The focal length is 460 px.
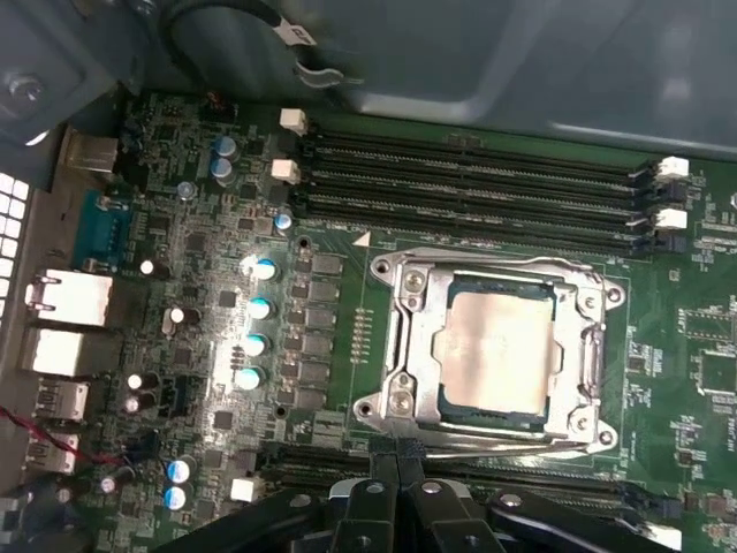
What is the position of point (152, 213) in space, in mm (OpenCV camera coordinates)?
(-88, -28, 185)

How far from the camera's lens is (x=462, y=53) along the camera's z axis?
0.502ft

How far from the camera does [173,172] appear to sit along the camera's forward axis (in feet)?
0.616

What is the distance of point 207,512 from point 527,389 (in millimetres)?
130

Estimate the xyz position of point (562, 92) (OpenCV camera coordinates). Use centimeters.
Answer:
(7.0, -6.9, 16.4)

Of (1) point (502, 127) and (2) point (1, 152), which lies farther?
(1) point (502, 127)

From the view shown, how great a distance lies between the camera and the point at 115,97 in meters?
0.185

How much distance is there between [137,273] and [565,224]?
175mm

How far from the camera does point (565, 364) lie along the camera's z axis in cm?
17.5

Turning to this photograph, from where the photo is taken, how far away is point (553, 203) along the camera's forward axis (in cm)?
18.8

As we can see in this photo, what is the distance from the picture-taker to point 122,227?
7.13 inches

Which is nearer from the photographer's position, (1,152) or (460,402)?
(1,152)

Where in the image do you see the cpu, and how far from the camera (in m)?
(492,356), 0.174 m

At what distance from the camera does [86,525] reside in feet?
0.559

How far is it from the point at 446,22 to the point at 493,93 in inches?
1.62

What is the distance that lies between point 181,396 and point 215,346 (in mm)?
23

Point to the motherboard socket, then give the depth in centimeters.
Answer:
[397,345], 17.7 centimeters

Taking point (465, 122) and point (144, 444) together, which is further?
point (465, 122)

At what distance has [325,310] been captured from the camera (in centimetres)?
17.6
